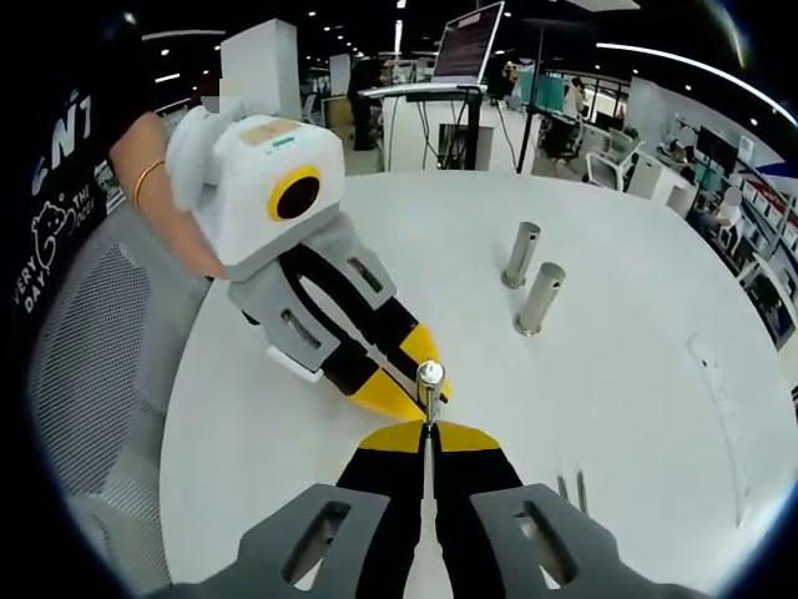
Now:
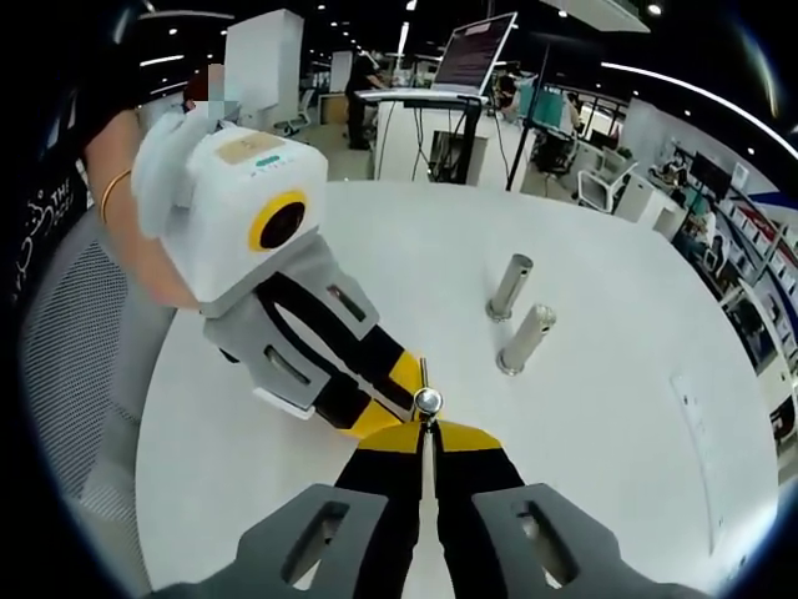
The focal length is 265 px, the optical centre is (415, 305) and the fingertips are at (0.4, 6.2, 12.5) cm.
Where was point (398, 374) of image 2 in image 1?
[408, 346]
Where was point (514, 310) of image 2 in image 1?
[527, 276]
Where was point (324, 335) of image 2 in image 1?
[342, 303]
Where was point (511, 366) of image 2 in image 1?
[528, 327]
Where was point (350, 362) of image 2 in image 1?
[364, 331]
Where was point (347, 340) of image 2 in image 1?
[362, 309]
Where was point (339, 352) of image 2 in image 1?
[355, 320]
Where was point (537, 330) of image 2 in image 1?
[549, 287]
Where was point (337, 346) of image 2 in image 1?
[352, 314]
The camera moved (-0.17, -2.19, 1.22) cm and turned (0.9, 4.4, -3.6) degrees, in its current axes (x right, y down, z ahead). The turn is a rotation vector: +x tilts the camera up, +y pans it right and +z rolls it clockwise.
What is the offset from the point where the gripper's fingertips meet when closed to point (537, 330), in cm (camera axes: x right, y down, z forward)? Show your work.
Same point in image 1: (549, 287)
Lens distortion: too large to triangulate
Estimated depth ≈ 16.5 cm
Right of the camera ≈ 8.2 cm
Down from the camera ≈ 1.7 cm
Offset = (right, down, depth) − fingertips = (8.2, 1.7, 16.5) − (0.4, 6.2, 12.5) = (7.8, -4.5, 4.0) cm
If I closed now, would that point be between the fingertips? no
